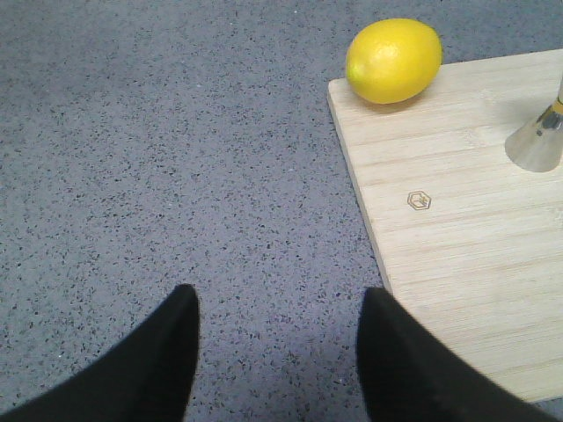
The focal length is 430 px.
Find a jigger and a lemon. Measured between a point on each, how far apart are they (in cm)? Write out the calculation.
Jigger: pixel (534, 147), depth ≈ 33.1 cm
Lemon: pixel (393, 57), depth ≈ 32.6 cm
Gap in the image plane ≈ 12.6 cm
Depth gap = 33.1 − 32.6 = 0.5 cm
Total distance = √(gap in the image plane² + depth gap²) = √(12.6² + 0.5²) = 12.6 cm
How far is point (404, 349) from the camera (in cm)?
8.7
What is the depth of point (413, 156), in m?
0.345
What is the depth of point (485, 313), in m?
0.277
